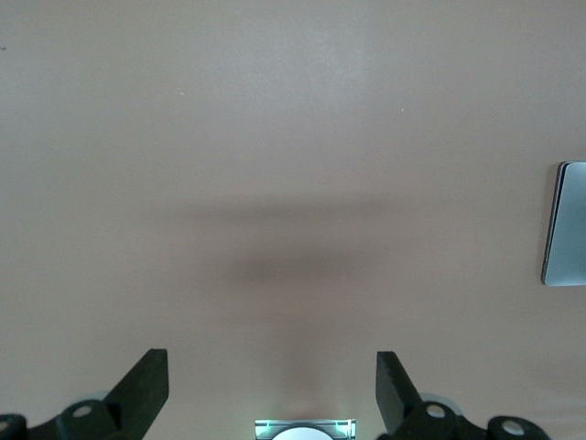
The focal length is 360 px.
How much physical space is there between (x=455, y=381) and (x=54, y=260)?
0.740 metres

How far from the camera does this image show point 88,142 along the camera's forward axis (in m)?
0.538

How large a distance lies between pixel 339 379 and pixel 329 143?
424mm

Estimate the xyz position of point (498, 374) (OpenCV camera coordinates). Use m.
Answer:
(0.375, 0.278, 0.650)

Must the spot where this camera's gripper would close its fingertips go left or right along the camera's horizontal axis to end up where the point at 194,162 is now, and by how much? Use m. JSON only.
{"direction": "left", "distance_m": 0.146}

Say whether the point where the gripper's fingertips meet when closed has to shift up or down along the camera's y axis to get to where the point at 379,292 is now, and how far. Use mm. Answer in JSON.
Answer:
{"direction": "down", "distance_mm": 55}

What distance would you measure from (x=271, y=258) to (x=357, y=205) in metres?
0.165

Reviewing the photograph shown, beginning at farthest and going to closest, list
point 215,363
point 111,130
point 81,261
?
1. point 215,363
2. point 81,261
3. point 111,130

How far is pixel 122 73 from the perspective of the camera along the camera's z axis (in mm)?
513

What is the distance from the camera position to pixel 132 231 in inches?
22.65

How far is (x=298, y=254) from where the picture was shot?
1.926 feet

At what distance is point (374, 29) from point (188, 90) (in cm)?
28.1

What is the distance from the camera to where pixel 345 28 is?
1.636 feet

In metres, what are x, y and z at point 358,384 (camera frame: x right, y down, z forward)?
(0.116, 0.297, 0.655)

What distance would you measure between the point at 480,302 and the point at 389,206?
0.787ft

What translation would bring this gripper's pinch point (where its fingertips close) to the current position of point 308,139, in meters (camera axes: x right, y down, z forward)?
(0.029, -0.190, 0.374)

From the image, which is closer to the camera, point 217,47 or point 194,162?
point 217,47

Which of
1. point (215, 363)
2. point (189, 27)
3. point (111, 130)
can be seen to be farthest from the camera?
point (215, 363)

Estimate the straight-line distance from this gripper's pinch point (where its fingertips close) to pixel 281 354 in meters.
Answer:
0.503

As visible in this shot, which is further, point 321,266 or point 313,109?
point 321,266

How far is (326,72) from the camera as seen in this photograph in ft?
1.686

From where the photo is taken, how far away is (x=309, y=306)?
612 mm

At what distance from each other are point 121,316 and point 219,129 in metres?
0.367

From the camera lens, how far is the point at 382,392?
0.467 ft

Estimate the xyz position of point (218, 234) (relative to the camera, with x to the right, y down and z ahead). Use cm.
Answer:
(-12.6, 1.6, 57.7)

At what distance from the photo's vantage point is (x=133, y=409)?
0.388 ft
